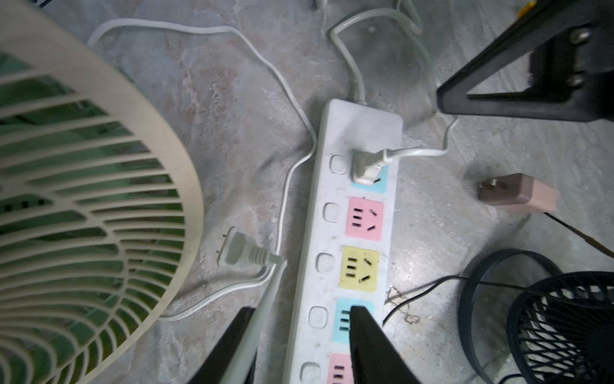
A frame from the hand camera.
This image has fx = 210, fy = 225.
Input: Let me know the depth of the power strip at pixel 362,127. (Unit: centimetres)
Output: 20 cm
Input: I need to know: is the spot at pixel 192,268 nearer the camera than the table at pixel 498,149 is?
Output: yep
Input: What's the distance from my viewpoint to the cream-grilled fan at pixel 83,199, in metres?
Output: 0.09 m
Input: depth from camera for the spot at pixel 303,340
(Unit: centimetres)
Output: 18 cm
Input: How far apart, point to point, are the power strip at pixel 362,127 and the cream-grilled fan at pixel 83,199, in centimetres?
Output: 20 cm
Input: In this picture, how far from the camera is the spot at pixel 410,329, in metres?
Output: 0.22 m
